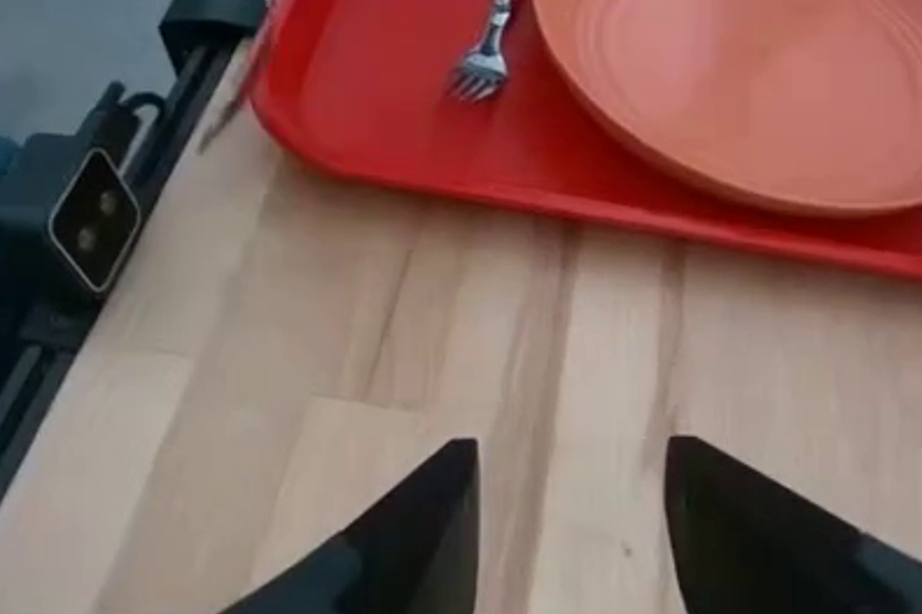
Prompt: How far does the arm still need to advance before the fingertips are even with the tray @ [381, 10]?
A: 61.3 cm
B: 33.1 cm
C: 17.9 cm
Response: B

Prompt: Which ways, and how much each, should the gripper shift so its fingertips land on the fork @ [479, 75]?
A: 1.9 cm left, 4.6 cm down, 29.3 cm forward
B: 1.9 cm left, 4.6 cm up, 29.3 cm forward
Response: B

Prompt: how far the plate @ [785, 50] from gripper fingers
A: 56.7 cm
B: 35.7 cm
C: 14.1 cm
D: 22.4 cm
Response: B

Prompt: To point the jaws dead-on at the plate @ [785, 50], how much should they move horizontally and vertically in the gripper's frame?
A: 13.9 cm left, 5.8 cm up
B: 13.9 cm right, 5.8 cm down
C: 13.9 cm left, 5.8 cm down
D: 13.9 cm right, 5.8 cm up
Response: D

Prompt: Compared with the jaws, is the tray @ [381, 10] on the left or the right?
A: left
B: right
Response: A

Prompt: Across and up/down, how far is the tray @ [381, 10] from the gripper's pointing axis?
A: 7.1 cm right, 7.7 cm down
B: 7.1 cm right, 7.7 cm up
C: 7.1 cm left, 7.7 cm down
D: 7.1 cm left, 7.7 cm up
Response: D

